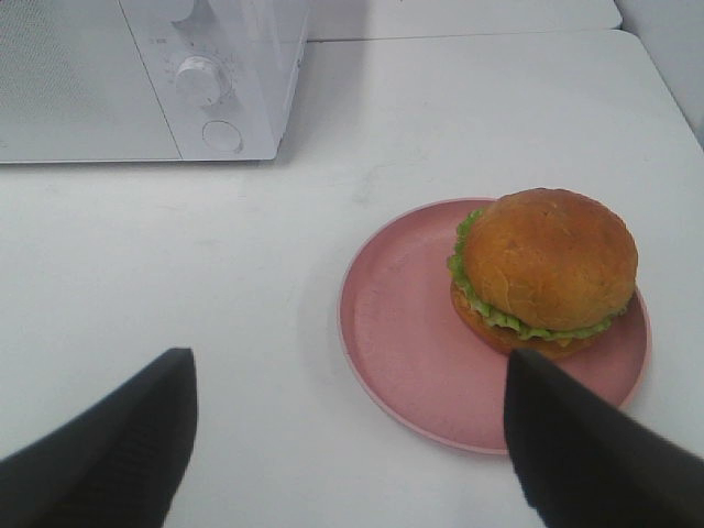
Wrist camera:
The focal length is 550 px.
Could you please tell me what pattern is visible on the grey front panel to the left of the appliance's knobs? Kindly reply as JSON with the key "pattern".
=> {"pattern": "fine dotted mesh"}
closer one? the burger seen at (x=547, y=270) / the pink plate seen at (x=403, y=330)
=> The burger
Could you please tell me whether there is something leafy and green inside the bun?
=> Yes, there is a leafy green layer inside the bun.
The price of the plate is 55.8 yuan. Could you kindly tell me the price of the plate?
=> The price of the plate is 55.8 yuan.
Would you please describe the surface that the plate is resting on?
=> A plain white tabletop
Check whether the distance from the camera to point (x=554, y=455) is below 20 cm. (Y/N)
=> Y
